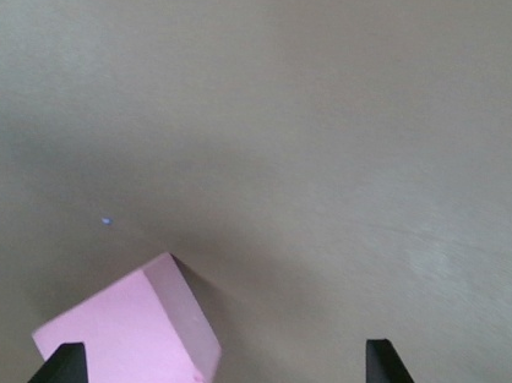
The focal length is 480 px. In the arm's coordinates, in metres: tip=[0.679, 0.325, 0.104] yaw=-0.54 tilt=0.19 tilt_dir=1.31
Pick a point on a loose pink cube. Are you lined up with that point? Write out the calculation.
Loose pink cube: at (128, 368)
Where the gripper would land: (248, 290)
Offset right in the picture ~ -0.051 m
Offset up in the picture ~ -0.025 m
Picture right, in the arm's axes = (cos(yaw), sin(yaw)) = (cos(-0.54), sin(-0.54)) = (0.858, -0.514)
Picture up, in the arm's axes = (-sin(yaw), cos(yaw)) = (0.514, 0.858)
Move = offset right * picture right + offset up * picture up = -0.051 * (0.858, -0.514) + (-0.025) * (0.514, 0.858) = (-0.057, 0.005) m
Goal = tip + move = (0.679, 0.325) + (-0.057, 0.005) = (0.622, 0.330) m
Distance to move = sqrt((-0.057)**2 + 0.005**2) = 0.057 m
Lined up (within 0.02 m)? 0.057 >= 0.02, so no
